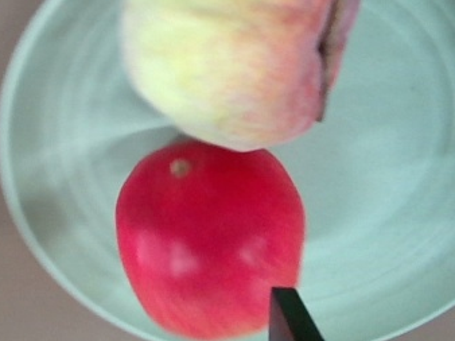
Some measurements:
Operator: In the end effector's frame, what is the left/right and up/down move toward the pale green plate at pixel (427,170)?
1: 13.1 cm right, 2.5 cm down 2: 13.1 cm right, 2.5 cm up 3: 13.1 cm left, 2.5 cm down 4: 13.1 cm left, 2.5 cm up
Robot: 2: 13.1 cm right, 2.5 cm up
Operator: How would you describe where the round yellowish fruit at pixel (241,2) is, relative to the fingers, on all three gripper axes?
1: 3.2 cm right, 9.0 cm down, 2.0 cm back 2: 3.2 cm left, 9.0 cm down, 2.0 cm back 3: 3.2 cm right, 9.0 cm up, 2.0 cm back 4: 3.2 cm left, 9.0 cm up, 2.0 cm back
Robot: 3: 3.2 cm right, 9.0 cm up, 2.0 cm back
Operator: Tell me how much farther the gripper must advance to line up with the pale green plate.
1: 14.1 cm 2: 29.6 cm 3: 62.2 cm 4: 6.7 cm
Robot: 4: 6.7 cm
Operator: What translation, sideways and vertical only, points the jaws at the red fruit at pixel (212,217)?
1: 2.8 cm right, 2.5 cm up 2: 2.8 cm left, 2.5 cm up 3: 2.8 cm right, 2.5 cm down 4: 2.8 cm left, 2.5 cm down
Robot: 1: 2.8 cm right, 2.5 cm up
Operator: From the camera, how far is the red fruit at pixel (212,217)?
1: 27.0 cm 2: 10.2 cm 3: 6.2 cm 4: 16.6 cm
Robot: 4: 16.6 cm
